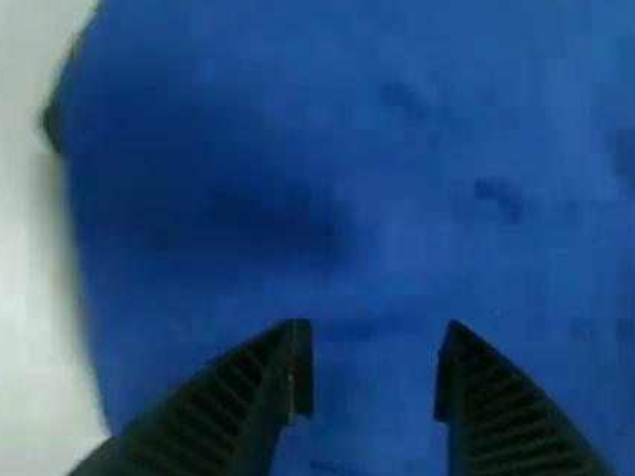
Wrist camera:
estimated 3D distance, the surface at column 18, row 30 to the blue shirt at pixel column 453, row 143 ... 124 mm
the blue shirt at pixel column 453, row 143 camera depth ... 184 mm
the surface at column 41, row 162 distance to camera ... 196 mm
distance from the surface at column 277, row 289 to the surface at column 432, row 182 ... 53 mm
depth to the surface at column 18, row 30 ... 189 mm
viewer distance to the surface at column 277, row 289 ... 181 mm
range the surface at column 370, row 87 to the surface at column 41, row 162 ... 98 mm
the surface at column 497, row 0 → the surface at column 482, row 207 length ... 56 mm
